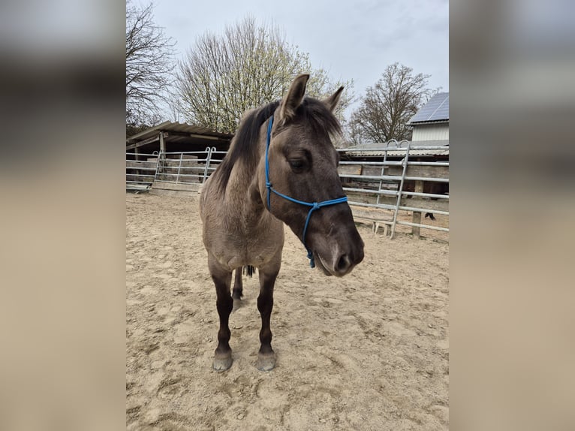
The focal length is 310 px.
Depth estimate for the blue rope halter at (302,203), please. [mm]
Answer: Close to 1300 mm.
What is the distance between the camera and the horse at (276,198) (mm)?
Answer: Roughly 1377 mm from the viewpoint.
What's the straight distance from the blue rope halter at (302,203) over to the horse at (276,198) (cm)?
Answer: roughly 13.6 cm
